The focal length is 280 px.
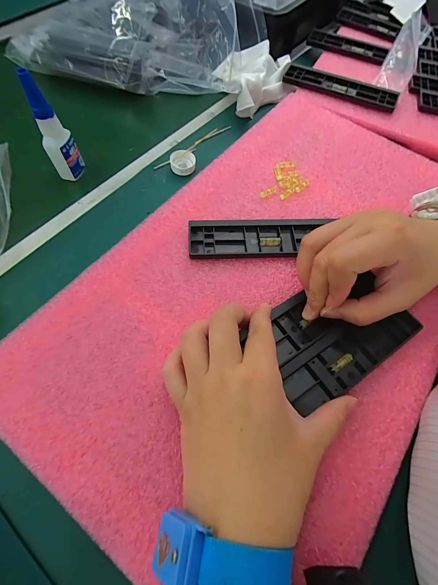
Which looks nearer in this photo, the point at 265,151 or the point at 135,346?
the point at 135,346

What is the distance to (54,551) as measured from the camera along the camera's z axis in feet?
0.643

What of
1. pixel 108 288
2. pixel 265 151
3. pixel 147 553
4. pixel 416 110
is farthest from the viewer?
pixel 416 110

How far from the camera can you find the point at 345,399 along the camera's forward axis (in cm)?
20.8

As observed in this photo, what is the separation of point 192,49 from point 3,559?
2.053 ft

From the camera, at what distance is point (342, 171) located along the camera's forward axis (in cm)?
34.1

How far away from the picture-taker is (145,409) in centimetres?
21.5

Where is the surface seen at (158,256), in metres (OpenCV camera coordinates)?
(-0.059, -0.035, 0.277)

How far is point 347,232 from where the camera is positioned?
0.699ft

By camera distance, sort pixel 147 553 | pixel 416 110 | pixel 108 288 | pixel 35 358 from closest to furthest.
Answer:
pixel 147 553 → pixel 35 358 → pixel 108 288 → pixel 416 110

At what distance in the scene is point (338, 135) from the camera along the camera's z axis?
0.367m

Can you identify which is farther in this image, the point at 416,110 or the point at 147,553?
the point at 416,110

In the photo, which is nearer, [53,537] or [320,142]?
[53,537]

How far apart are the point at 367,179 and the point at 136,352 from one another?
1.052ft

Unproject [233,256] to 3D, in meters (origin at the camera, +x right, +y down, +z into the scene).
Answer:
(0.014, -0.034, 0.275)

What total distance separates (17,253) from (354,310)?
0.332 meters

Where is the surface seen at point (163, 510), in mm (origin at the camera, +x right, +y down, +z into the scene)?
(-36, 143, 187)

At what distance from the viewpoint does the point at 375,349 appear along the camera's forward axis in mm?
242

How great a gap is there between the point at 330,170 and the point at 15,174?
40.5cm

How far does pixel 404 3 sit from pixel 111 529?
1098 mm

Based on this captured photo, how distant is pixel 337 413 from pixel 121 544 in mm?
163

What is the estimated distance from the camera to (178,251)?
0.280 meters

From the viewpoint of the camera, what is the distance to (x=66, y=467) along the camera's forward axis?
7.70 inches
